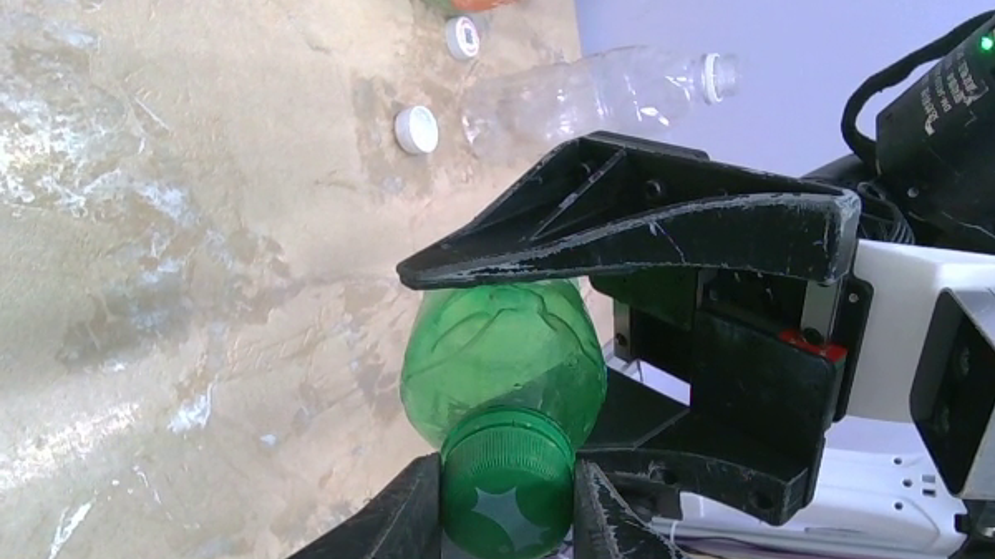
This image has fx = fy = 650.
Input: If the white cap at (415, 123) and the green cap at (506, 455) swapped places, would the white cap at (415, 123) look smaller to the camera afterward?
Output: No.
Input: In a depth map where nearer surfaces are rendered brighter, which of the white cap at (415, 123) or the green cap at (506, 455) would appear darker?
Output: The white cap.
